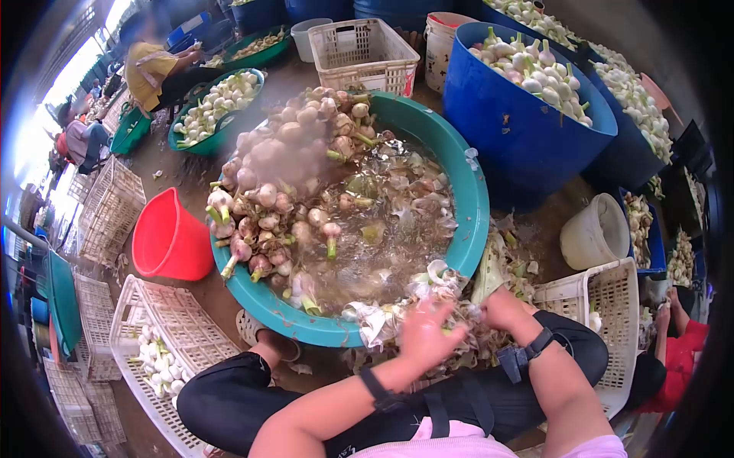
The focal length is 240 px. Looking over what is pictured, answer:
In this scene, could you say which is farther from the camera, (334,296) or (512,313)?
(334,296)

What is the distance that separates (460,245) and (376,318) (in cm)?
27.8

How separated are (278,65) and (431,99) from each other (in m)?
0.976

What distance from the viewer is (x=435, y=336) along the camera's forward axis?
0.326m

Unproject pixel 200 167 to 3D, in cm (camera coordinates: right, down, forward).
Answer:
(-79.2, -31.5, 91.4)

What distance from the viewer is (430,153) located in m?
0.697

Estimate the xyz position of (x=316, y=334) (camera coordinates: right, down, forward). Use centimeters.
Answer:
(-9.7, 21.5, 45.1)

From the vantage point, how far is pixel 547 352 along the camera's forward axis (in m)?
0.242

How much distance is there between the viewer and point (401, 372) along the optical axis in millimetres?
285

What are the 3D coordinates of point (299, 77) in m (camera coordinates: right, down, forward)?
(-0.345, -0.836, 1.033)

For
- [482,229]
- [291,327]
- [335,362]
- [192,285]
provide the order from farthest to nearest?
1. [192,285]
2. [335,362]
3. [482,229]
4. [291,327]

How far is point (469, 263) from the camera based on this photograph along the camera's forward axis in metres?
0.489

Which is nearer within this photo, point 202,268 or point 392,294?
point 392,294

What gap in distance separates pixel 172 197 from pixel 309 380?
71.2 centimetres

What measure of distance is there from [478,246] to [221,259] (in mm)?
630

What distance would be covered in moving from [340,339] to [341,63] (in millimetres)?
1288

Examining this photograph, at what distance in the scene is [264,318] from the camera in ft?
1.541

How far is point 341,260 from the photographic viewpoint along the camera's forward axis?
593mm

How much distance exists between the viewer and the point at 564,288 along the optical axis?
45.3 centimetres

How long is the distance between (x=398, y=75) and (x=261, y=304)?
85.3cm

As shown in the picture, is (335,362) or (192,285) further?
(192,285)

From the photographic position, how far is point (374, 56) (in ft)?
3.379

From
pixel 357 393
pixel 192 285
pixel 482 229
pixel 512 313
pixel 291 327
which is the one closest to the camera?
pixel 357 393
